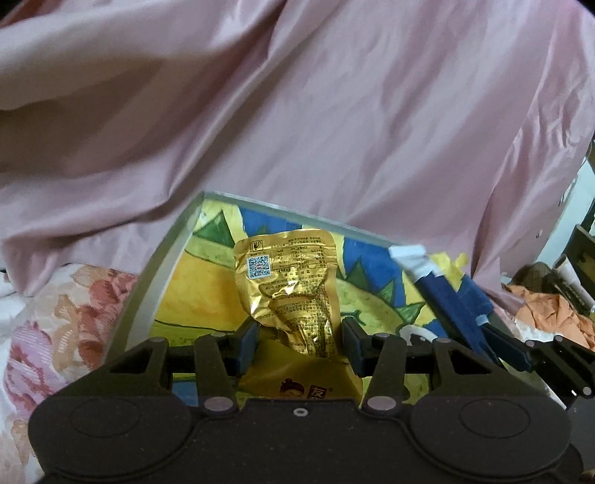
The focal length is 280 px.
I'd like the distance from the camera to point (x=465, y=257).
Point (x=465, y=257) sits about 35.2 cm away.
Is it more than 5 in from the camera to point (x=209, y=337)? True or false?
False
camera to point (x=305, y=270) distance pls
About 15.0 cm.
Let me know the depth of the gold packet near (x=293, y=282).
About 14.7 cm.
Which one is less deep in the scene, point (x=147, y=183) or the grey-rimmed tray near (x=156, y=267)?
The grey-rimmed tray near (x=156, y=267) is the nearer one.
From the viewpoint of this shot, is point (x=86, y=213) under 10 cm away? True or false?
False
